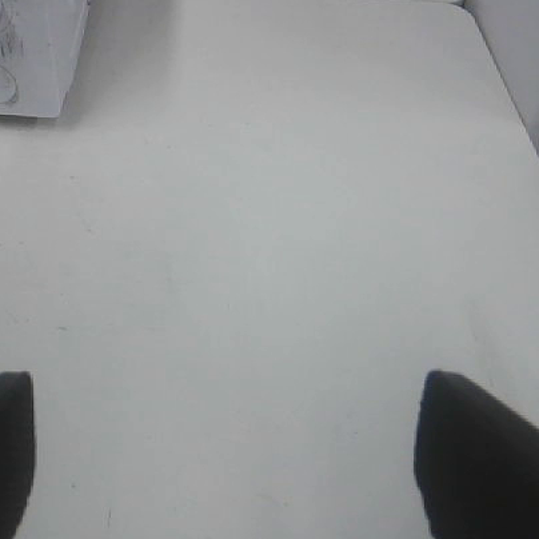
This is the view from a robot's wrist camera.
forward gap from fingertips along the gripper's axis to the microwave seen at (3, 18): 36.8 cm
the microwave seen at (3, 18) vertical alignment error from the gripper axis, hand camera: up by 5.5 cm
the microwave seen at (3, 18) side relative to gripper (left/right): left
